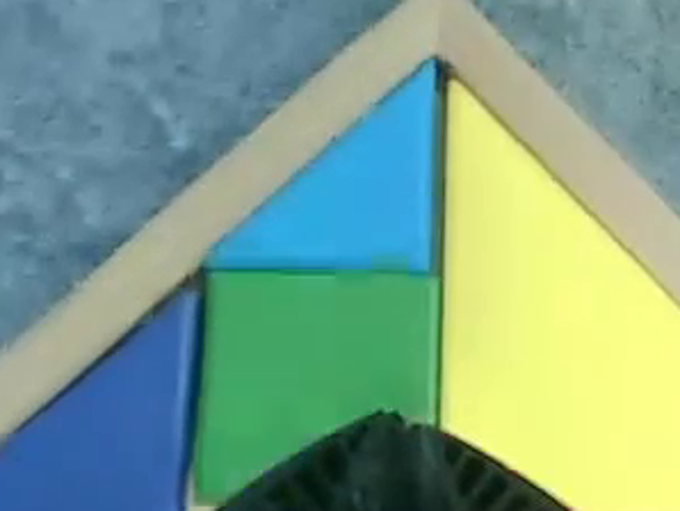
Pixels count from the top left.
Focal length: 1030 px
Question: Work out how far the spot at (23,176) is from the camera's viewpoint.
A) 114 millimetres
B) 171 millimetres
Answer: B

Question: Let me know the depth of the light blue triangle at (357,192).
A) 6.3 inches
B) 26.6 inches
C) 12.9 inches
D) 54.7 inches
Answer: A

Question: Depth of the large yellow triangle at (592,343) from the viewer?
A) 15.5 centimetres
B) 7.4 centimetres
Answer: A

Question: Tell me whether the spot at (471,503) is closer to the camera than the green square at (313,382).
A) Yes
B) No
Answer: A

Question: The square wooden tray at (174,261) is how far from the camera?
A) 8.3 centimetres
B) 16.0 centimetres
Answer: B

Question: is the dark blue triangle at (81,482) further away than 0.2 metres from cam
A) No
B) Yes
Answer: A

